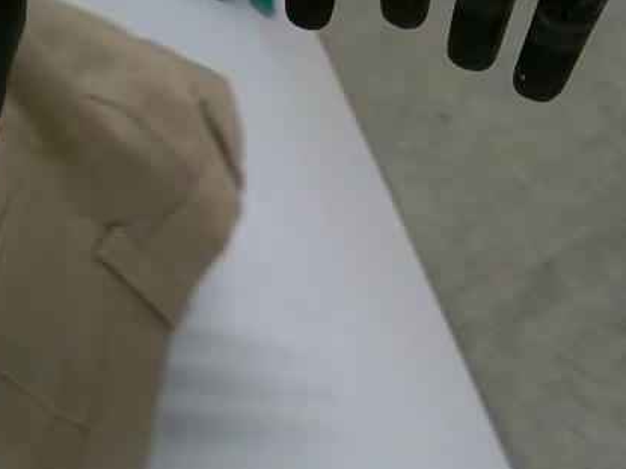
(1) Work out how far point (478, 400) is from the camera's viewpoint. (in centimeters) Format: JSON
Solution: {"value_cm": 58.3}
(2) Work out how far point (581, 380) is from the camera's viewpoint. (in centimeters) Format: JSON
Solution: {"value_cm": 53.8}
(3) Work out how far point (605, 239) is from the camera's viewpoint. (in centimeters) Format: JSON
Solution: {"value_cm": 55.7}
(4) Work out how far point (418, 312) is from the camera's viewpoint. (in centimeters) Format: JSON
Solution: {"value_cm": 58.3}
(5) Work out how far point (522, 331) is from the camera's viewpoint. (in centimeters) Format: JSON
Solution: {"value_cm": 58.3}
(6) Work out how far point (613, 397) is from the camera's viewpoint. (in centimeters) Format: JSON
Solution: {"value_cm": 51.9}
